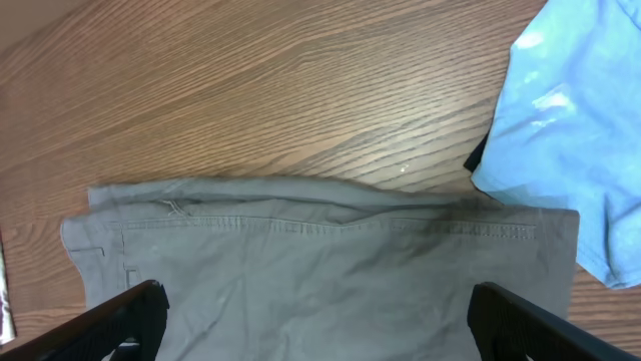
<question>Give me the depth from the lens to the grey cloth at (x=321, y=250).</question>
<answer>31.6 cm</answer>
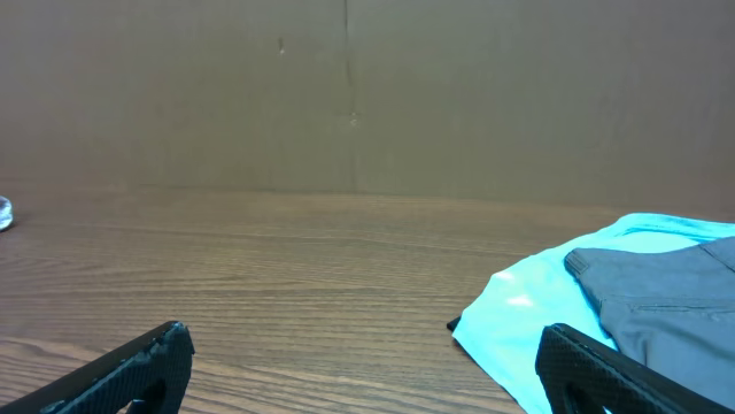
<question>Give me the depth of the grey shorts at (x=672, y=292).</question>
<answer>34.9 cm</answer>
